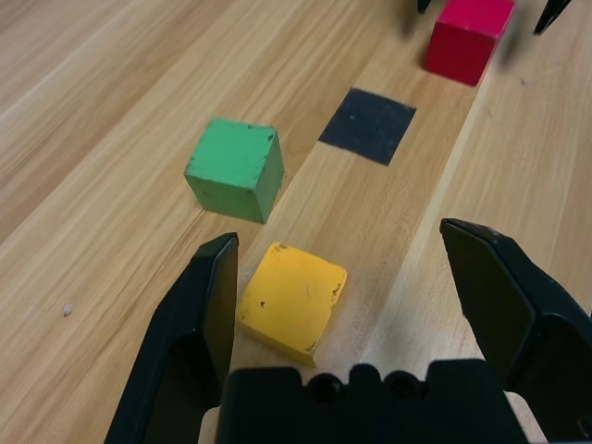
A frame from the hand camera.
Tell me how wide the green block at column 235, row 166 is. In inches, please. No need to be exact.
2 inches.
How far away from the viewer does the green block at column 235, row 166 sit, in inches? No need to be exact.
7 inches.
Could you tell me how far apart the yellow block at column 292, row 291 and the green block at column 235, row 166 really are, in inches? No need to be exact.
3 inches.
